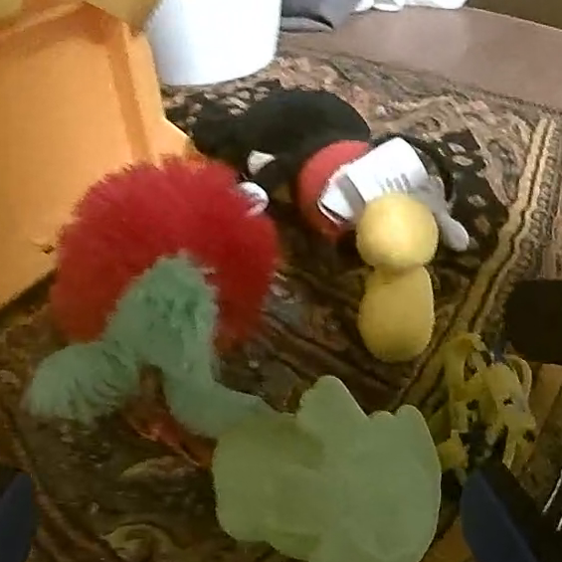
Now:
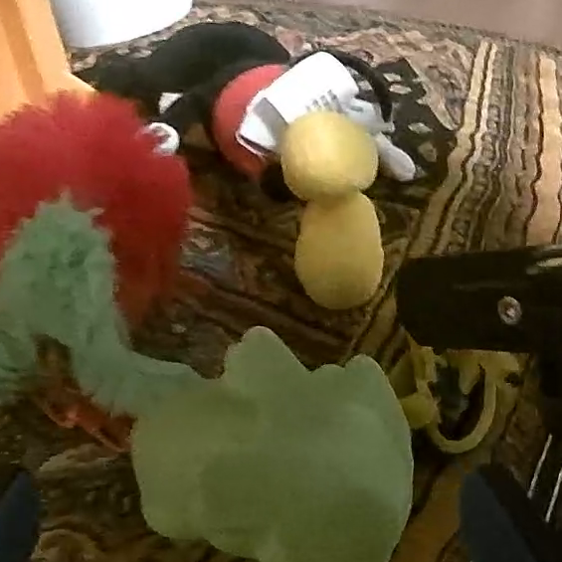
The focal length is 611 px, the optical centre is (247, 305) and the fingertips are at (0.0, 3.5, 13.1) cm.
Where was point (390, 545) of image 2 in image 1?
[415, 561]
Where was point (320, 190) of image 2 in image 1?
[388, 263]
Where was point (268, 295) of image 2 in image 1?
[331, 344]
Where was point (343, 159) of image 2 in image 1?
[410, 240]
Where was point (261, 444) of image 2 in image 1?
[321, 470]
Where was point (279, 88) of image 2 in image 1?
[358, 167]
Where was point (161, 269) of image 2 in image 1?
[245, 314]
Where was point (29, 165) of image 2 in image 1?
[146, 220]
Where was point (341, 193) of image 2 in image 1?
[405, 268]
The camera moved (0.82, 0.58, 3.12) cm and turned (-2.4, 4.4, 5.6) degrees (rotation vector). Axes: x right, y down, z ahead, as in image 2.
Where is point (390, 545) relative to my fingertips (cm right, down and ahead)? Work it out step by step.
Match in image 1: (415, 561)
Lens distortion: too large to triangulate
Estimated depth ≈ 11.8 cm
Right of the camera ≈ 3.0 cm
Down from the camera ≈ 5.0 cm
Offset = (right, down, depth) - fingertips = (3.0, 5.0, 11.8) - (0.0, 3.5, 13.1) = (3.0, 1.5, -1.3) cm
Between the fingers? maybe
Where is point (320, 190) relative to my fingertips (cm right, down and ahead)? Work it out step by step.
Match in image 1: (388, 263)
Lens distortion: small
With the camera's turn undone = (388, 263) rotated by (2.4, -4.4, -5.6) degrees = (334, 227)
Parallax in y = 227 - 190 = 37 px
Pixels from centre = 227 - 305 = -78 px
Depth = (focal length · move down - pixels from centre · move ahead) / parallax = (611 · 0.58 - (-78) · 3.12) / 37 = (354.38 - (-243.36)) / 37 = 597.74 / 37 = 16.2 cm
Right of the camera = (x - centre x) · depth / focal length = (320 - 247) · 16.2 / 611 = 1.9 cm
Down from the camera = (y - centre y) · depth / focal length = (190 - 305) · 16.2 / 611 = -3.0 cm
Offset = (right, down, depth) - fingertips = (1.9, -3.0, 16.2) - (0.0, 3.5, 13.1) = (1.9, -6.5, 3.1) cm
Between the fingers? no
